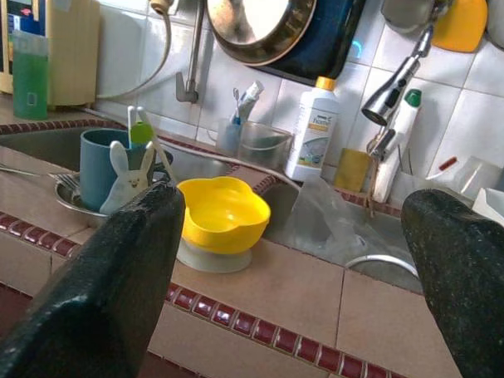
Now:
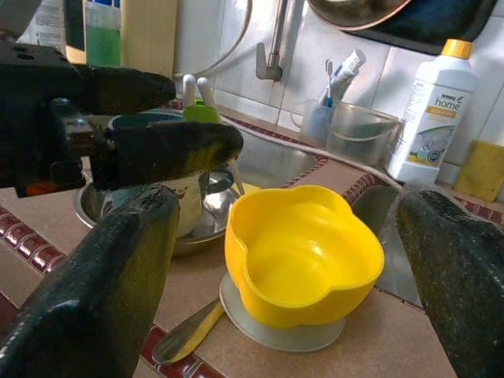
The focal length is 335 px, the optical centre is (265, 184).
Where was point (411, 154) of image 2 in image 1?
[300, 158]
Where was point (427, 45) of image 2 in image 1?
[306, 79]
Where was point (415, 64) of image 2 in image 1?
[299, 92]
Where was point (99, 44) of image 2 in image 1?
[27, 68]
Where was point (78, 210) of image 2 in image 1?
[59, 199]
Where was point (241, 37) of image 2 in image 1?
[161, 66]
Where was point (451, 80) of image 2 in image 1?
[322, 105]
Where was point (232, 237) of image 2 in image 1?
hidden
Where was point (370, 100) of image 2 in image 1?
[269, 119]
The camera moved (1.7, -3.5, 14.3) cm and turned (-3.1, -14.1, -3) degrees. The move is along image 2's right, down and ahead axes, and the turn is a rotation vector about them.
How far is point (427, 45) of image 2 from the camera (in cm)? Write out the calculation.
Match in image 1: (306, 79)
Lens distortion: small
With the camera's turn undone = (306, 79) rotated by (3.1, 14.1, 3) degrees = (402, 56)
Parallax in x = 402 - 427 = -25 px
Pixels from centre = 402 - 265 = 137 px
Depth = (focal length · move right - pixels from centre · move ahead) / parallax = (335 · 1.7 - 137 · 14.3) / (-25) = (569.5 - 1959.1) / (-25) = -1389.6 / (-25) = 55.6 cm
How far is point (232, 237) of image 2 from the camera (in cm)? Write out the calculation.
Match in image 1: hidden, so can't triangulate
Estimated depth ≈ 21.0 cm
